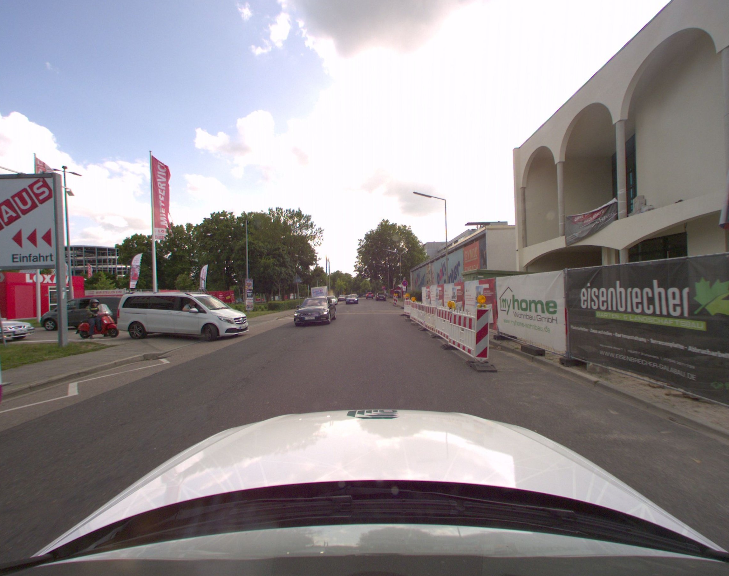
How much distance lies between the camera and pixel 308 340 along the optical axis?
1041cm

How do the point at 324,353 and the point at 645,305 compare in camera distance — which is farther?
the point at 324,353

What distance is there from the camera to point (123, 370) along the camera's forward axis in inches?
299

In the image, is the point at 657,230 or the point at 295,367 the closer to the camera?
the point at 295,367

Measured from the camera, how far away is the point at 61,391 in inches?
233

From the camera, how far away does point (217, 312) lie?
12.3 meters

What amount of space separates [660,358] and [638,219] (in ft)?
38.5

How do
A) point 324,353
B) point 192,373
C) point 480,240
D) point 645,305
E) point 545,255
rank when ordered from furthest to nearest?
point 480,240 → point 545,255 → point 324,353 → point 192,373 → point 645,305

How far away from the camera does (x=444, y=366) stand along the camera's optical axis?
6.64 metres

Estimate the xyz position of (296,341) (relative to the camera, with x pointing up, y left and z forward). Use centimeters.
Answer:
(-180, 232, 1052)

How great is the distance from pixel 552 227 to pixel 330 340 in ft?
65.3

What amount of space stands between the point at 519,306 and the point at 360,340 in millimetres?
4828

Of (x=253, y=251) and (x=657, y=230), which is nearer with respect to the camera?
(x=657, y=230)

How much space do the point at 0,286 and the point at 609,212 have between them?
19.5 metres

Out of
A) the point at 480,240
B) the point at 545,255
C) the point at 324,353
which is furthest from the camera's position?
the point at 480,240

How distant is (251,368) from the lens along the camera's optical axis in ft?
21.8

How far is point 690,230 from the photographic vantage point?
1230 cm

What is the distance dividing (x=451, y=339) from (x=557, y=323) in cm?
266

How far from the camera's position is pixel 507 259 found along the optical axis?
27918 mm

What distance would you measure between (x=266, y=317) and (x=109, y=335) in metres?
11.0

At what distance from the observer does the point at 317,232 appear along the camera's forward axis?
2409 inches

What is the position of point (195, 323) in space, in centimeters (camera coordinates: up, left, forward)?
(-137, 674, 1229)

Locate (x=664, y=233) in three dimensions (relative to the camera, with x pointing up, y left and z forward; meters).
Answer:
(2.36, -13.09, 13.35)
